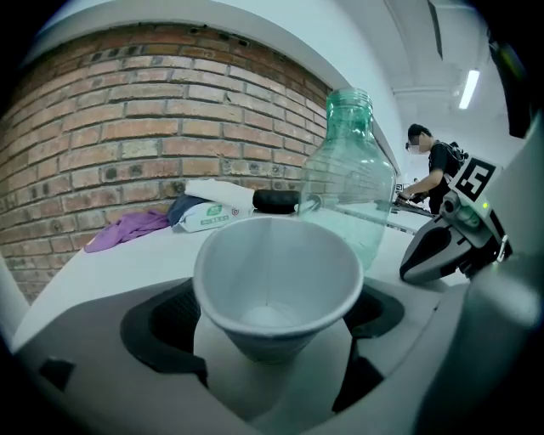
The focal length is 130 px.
The distance between the lens and the spot at 375,175 is 105 millimetres.
When the white packet at 212,217 and the spot at 352,216 are compared by camera distance, the farther is the white packet at 212,217.
Between the spot at 191,225 and the spot at 270,109, the lens is nearest to the spot at 191,225.
The spot at 208,233 has a depth from the camera of 252 millimetres.
Along the camera's viewing axis, the spot at 267,166 is 451 millimetres out.
The distance separating the white packet at 212,217 and the spot at 352,216 is roughly 259 millimetres.
From the viewpoint of this photo, the spot at 235,177 is 399 millimetres away.
